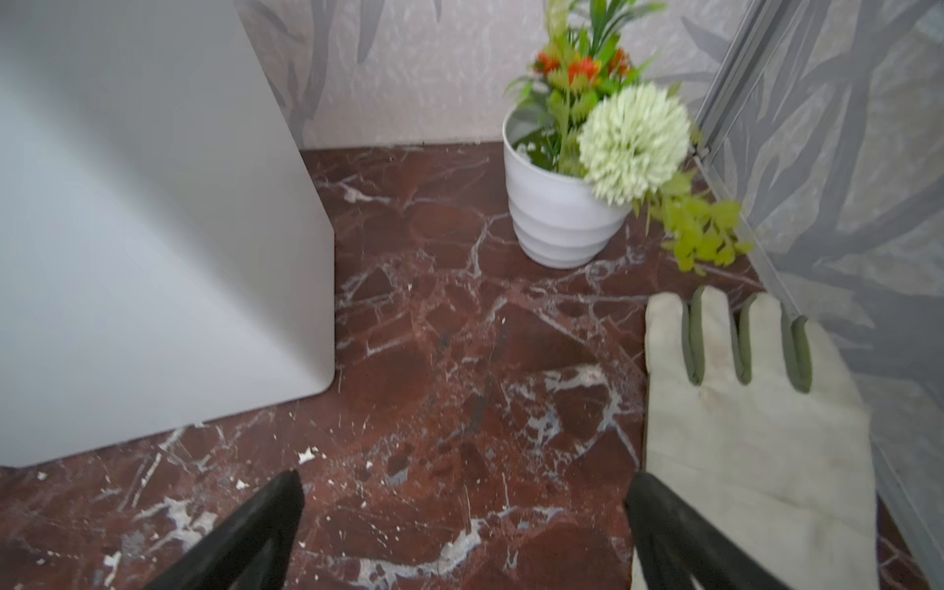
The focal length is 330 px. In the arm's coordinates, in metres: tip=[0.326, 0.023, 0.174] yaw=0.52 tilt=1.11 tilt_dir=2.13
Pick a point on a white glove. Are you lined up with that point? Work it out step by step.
White glove: at (762, 451)
Where the gripper would land if it went straight down: (477, 530)
Gap right in the image ≈ 0.197 m
Gap up in the image ≈ 0.039 m
Image right, in the arm's axes = (cos(yaw), sin(yaw)) = (cos(0.52), sin(0.52)) = (0.868, 0.497)
Image up, in the arm's axes = (-sin(yaw), cos(yaw)) = (-0.497, 0.868)
Move = gap right × image right + gap up × image up = 0.197 × (0.868, 0.497) + 0.039 × (-0.497, 0.868) = (0.152, 0.132) m
New position = tip + move = (0.326, 0.023) + (0.152, 0.132) = (0.478, 0.155) m
Distance to move = √(0.152² + 0.132²) = 0.201 m
Lined up (within 0.02 m)? 0.201 ≥ 0.02, so no
